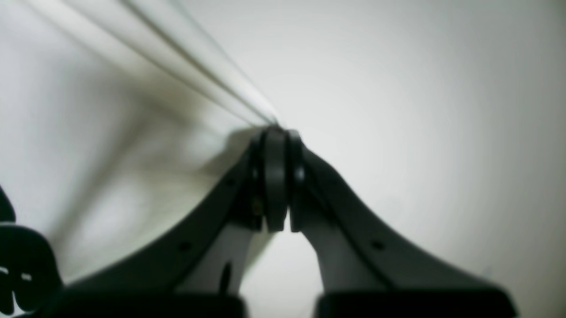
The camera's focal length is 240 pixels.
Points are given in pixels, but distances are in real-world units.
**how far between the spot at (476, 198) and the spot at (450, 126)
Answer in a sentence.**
The Euclidean distance from the spot at (476, 198) to the spot at (450, 126) measures 6 cm.

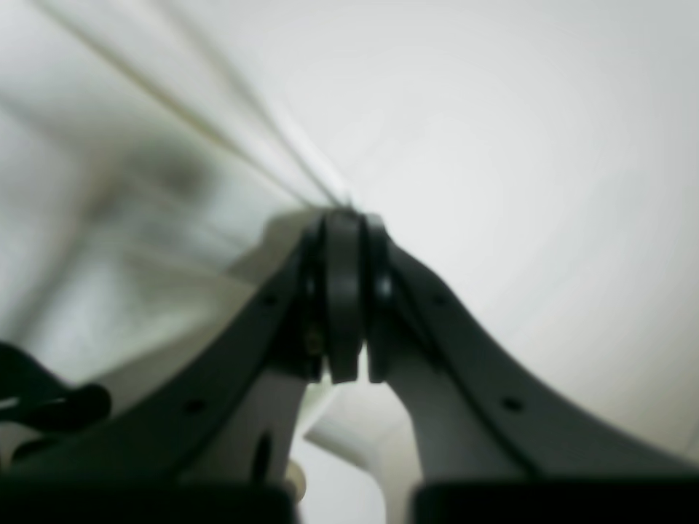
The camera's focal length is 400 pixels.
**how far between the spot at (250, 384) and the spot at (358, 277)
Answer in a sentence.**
The Euclidean distance from the spot at (250, 384) to the spot at (358, 277) measures 4 cm.

